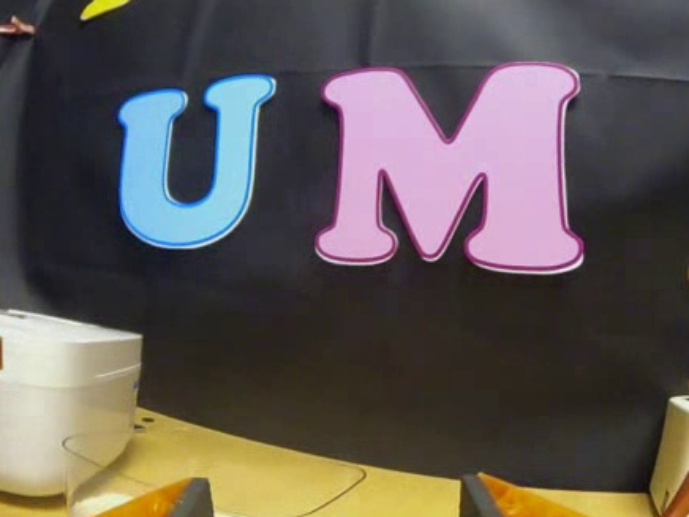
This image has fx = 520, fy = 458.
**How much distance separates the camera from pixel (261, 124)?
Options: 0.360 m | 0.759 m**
0.759 m

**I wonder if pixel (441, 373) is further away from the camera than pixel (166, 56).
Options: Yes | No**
No

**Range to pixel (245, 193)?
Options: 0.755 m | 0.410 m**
0.755 m

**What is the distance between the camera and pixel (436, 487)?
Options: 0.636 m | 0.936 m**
0.636 m

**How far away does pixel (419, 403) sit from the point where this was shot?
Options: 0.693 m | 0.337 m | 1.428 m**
0.693 m

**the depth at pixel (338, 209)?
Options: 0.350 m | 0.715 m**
0.715 m

